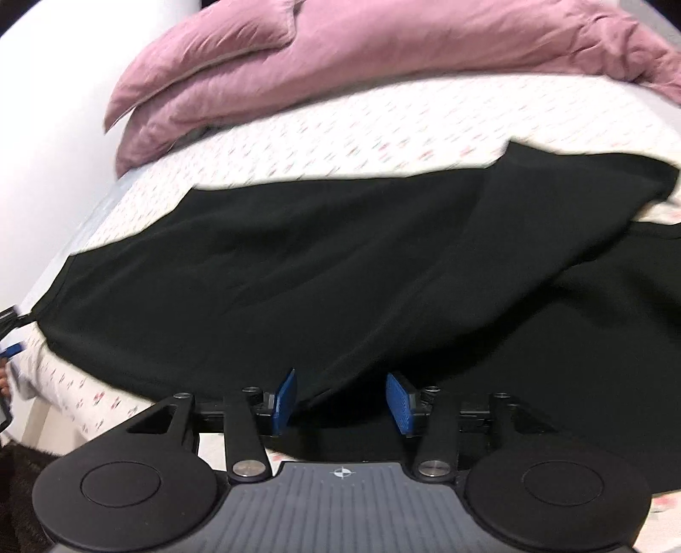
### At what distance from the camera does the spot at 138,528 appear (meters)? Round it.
About 0.03 m from the camera.

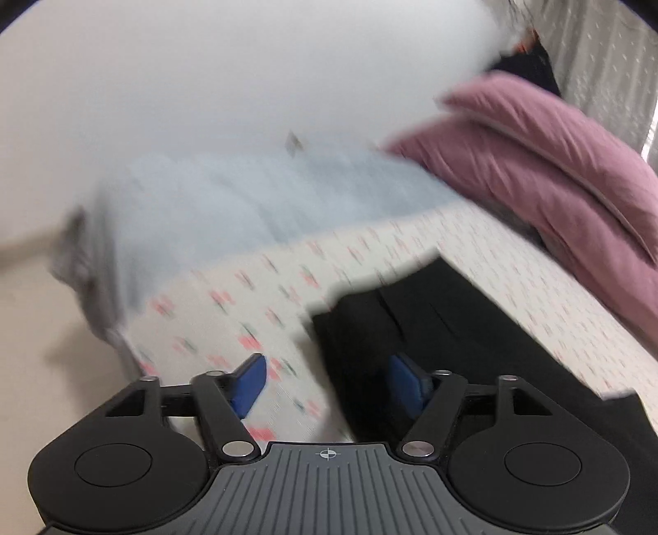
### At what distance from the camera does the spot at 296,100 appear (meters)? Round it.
About 1.02 m from the camera.

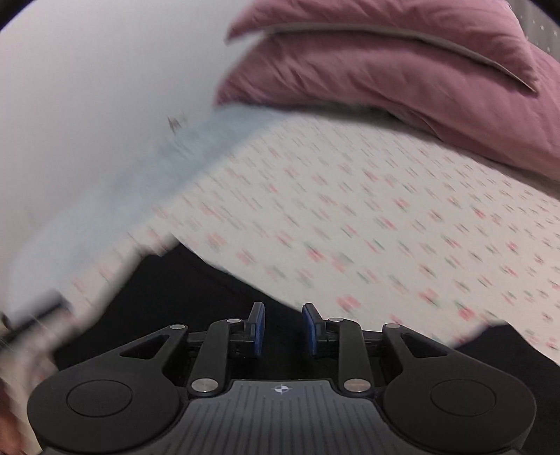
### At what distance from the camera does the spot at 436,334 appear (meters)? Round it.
About 0.17 m from the camera.

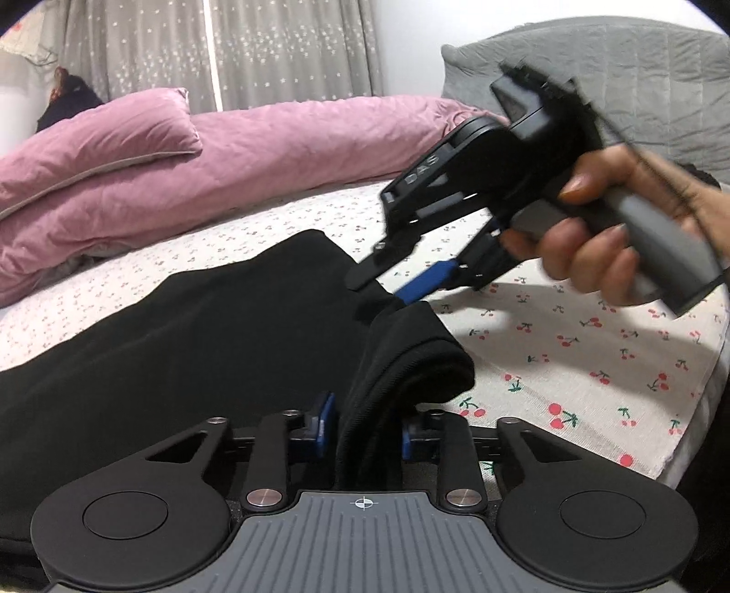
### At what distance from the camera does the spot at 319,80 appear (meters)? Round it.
About 2.05 m from the camera.

